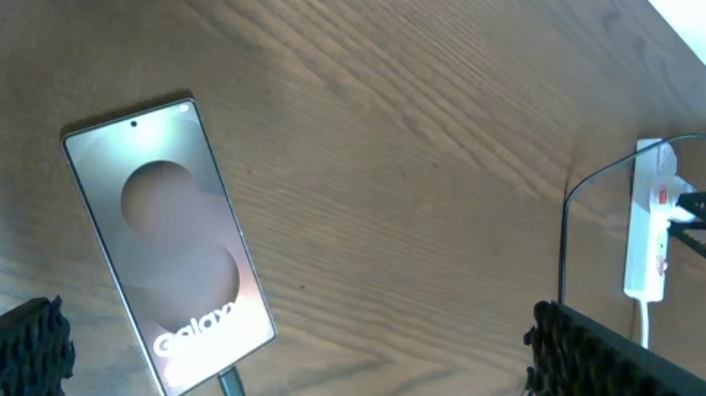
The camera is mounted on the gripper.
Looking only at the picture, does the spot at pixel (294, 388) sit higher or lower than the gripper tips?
lower

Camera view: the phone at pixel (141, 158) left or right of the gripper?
left

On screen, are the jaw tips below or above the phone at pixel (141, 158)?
below

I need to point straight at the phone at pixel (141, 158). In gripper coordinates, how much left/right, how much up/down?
left: 0.095 m; down: 0.045 m

